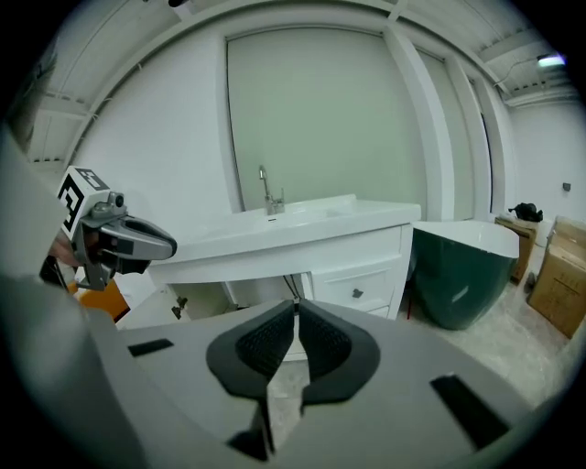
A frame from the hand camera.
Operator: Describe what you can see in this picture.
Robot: A wide-angle view past dark gripper fingers shows a white vanity with a sink and metal faucet, a dark green tub and cardboard boxes to the right, and another gripper device with a black-and-white marker on the left.
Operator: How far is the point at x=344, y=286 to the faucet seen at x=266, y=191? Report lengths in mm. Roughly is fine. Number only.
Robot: 602
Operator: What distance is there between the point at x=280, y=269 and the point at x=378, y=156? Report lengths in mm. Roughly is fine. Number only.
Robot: 1095
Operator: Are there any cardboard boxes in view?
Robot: Yes, there are cardboard boxes on the right side.
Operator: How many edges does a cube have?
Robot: A cube has twelve edges.
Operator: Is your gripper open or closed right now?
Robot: The gripper looks nearly closed, with just a narrow gap between its fingers.
